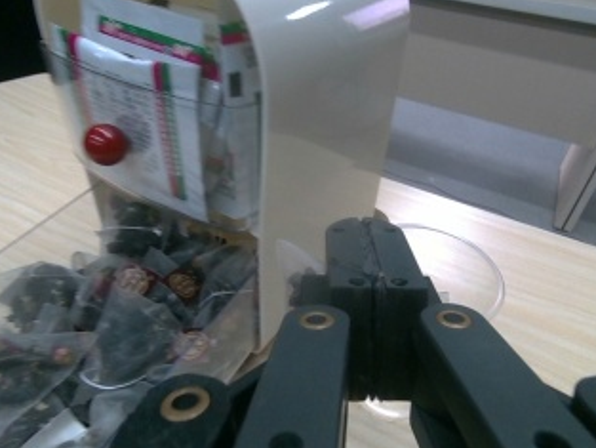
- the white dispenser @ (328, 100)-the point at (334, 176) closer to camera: the white dispenser @ (328, 100)
